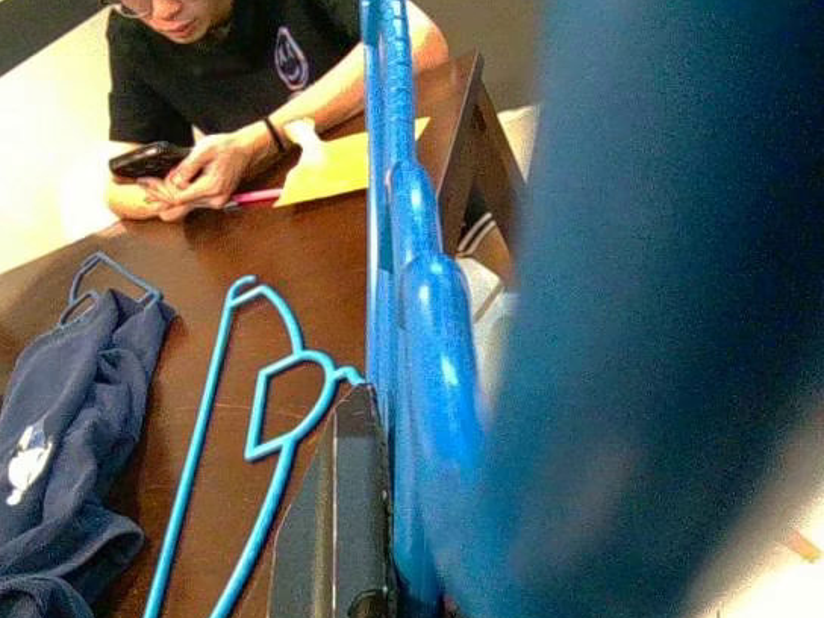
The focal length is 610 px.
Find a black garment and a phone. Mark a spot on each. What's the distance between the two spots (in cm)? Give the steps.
Black garment: at (297, 5), depth ≈ 83.0 cm
Phone: at (159, 156), depth ≈ 66.4 cm
Gap in the image plane ≈ 28.0 cm
Depth gap = 83.0 − 66.4 = 16.6 cm
Straight-line distance = √(gap in the image plane² + depth gap²) = √(28.0² + 16.6²) = 32.6 cm
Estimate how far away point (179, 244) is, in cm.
75.6
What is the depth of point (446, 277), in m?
0.059
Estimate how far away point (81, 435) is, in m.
0.400
